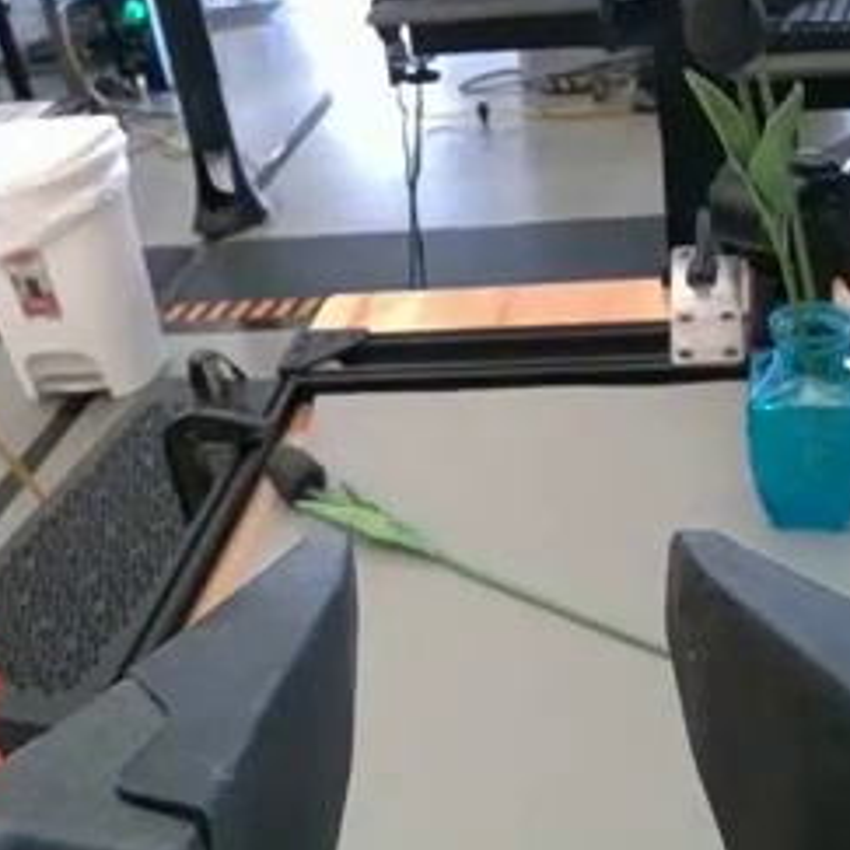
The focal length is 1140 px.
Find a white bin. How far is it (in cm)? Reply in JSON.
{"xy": [26, 183], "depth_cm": 232.5}
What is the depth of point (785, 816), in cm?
8.0
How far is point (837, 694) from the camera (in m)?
0.072
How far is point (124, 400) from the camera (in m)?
2.658
